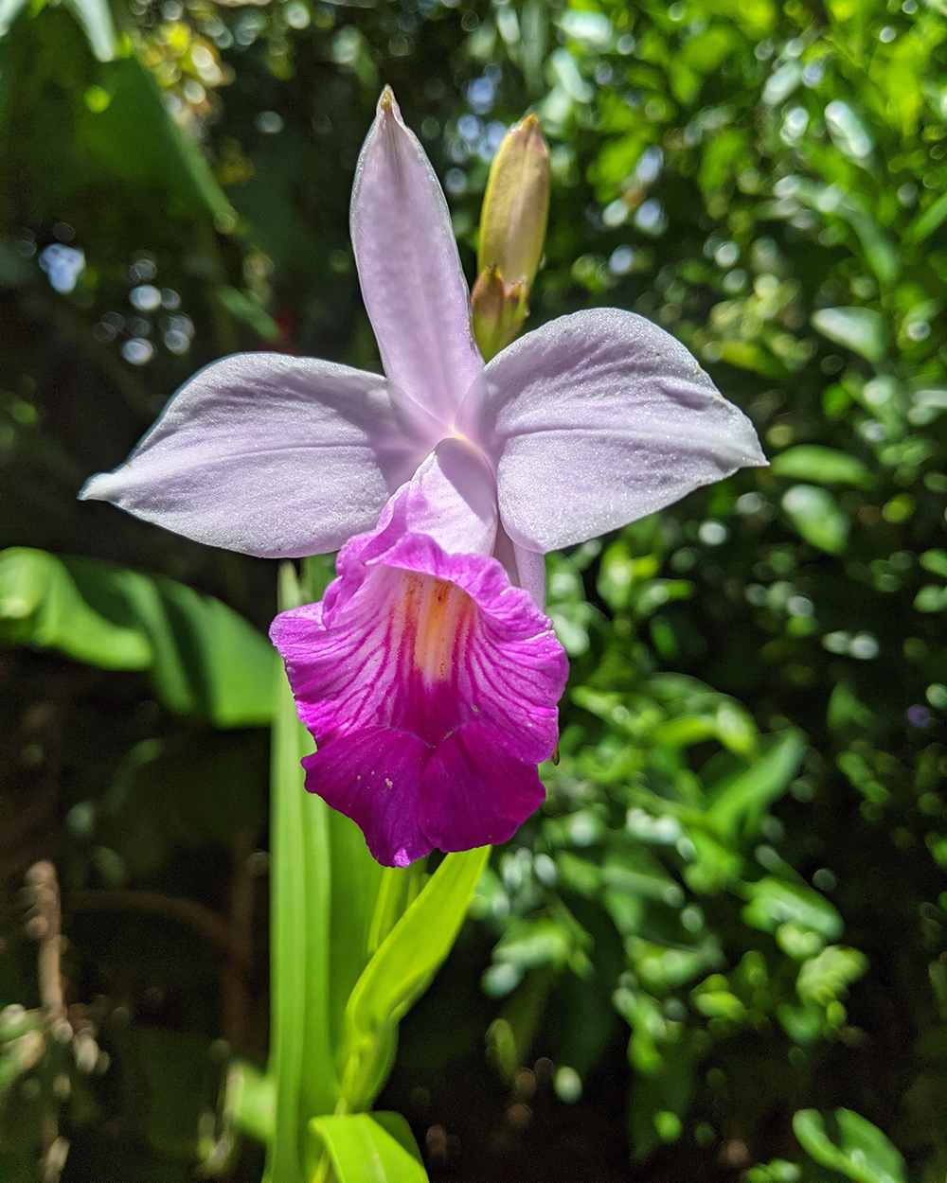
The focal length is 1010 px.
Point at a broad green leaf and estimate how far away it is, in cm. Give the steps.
Location: (403, 970)
Opposite edges: (342, 1096), (482, 847)
Apparent size = sqrt((482 - 342)**2 + (1096 - 847)**2) = 286 px
Real size ~ 3.5 cm
Distance = focal length * real size / apparent size = 1010 * 3.5 / 286 = 12.4 cm
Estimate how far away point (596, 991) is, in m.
0.162
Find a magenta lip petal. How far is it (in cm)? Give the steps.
Location: (422, 691)
Opposite edges: (387, 506), (462, 847)
Apparent size = sqrt((462 - 387)**2 + (847 - 506)**2) = 349 px
Real size ~ 3.6 cm
Distance = focal length * real size / apparent size = 1010 * 3.6 / 349 = 10.4 cm
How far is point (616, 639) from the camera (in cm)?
16.7
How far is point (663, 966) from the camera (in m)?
0.150
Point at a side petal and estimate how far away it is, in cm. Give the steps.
Location: (271, 455)
Opposite edges: (83, 487), (435, 427)
Apparent size = sqrt((435 - 83)**2 + (487 - 427)**2) = 357 px
Real size ~ 3.9 cm
Distance = focal length * real size / apparent size = 1010 * 3.9 / 357 = 11.0 cm
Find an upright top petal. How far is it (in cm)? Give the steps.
Location: (411, 266)
Opposite edges: (383, 91), (444, 422)
Apparent size = sqrt((444 - 383)**2 + (422 - 91)**2) = 337 px
Real size ~ 3.7 cm
Distance = focal length * real size / apparent size = 1010 * 3.7 / 337 = 11.1 cm
